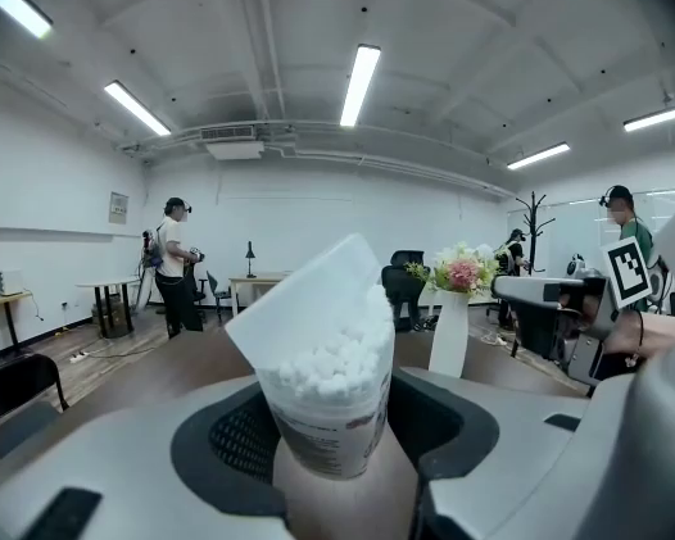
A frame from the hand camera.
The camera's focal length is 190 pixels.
**Question:** Which one is more distant from the lens: point 388,443 or point 289,198?
**Answer:** Point 289,198 is farther.

**Question:** Depth reading at point 385,105?
**Answer:** 2.63 m from the camera.

**Question:** What's the distance to point 338,119 from the camera position?
**Answer:** Around 2.92 m.

**Question:** Along the viewing direction, how far away is point 222,289?
**Answer:** Depth: 3.14 m.

**Question:** Point 366,159 to point 388,443, how far?
**Answer:** 3.49 m

**Question:** For the log: distance between point 222,289 and point 338,119?
**Answer:** Best guess: 3.62 m.

